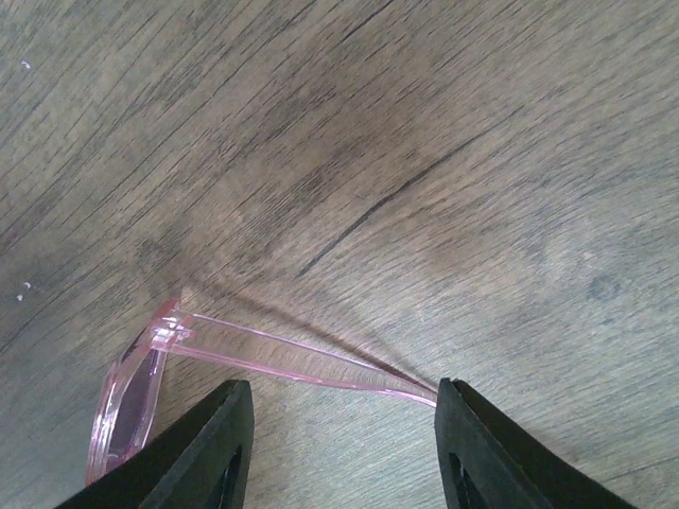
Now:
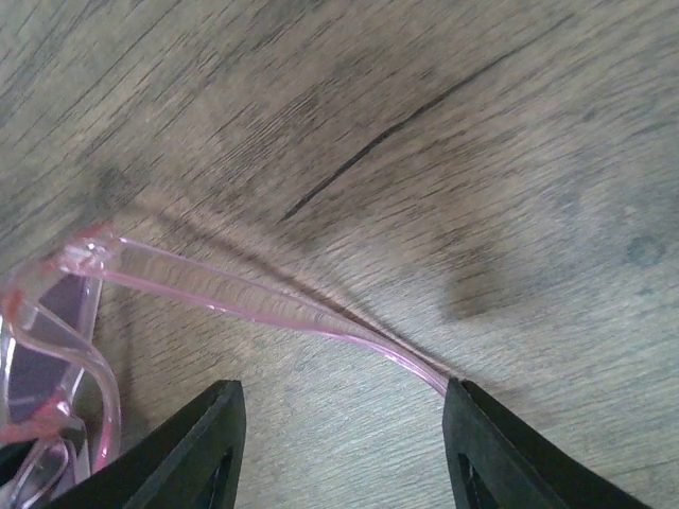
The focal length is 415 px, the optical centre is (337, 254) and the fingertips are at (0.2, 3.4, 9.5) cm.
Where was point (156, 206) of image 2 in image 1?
[187, 269]
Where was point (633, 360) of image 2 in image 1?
[606, 379]
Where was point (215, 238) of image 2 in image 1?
[239, 294]
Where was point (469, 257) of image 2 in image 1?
[458, 300]
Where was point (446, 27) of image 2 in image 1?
[423, 118]
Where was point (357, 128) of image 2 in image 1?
[356, 200]
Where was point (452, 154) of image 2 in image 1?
[436, 217]
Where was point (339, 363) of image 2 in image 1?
[352, 396]
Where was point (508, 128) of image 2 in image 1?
[481, 195]
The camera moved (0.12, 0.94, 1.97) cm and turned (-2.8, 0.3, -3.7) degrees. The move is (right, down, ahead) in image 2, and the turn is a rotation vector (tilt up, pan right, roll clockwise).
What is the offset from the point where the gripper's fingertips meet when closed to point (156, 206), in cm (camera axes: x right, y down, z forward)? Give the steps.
Match in image 1: (187, 269)
Lens distortion: small
Without the rotation = (187, 269) rotated by (2.8, -0.3, 3.7) degrees = (185, 239)
Disparity in y = 239 - 206 = 33 px
Pixels from centre = 239 - 254 = -15 px
Depth = (focal length × move down - pixels from centre × move ahead) / disparity = (415 × 0.94 - (-15) × 1.97) / 33 = (390.1 - (-29.55)) / 33 = 419.65 / 33 = 12.7 cm
Right of the camera = (x - centre x) × depth / focal length = (156 - 337) × 12.7 / 415 = -5.5 cm
Down from the camera = (y - centre y) × depth / focal length = (206 - 254) × 12.7 / 415 = -1.5 cm
From the fingertips = (right, down, depth) - fingertips = (-5.5, -1.5, 12.7) - (0.2, 3.4, 9.5) = (-5.7, -4.9, 3.2) cm
Would closing now pinch that exact spot? no
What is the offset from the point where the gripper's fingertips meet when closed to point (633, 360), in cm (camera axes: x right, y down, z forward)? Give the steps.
Match in image 1: (606, 379)
Lens distortion: small
Without the rotation = (606, 379) rotated by (2.8, -0.3, 3.7) degrees = (591, 373)
Disparity in x = 591 - 633 = -42 px
Pixels from centre = 591 - 337 = 254 px
Depth = (focal length × move right - pixels from centre × move ahead) / disparity = (415 × 0.12 - 254 × 1.97) / (-42) = (49.8 - 500.38) / (-42) = -450.58 / (-42) = 10.7 cm
Right of the camera = (x - centre x) × depth / focal length = (633 - 337) × 10.7 / 415 = 7.6 cm
Down from the camera = (y - centre y) × depth / focal length = (360 - 254) × 10.7 / 415 = 2.7 cm
From the fingertips = (right, down, depth) - fingertips = (7.6, 2.7, 10.7) - (0.2, 3.4, 9.5) = (7.4, -0.7, 1.2) cm
Would closing now pinch that exact spot? no
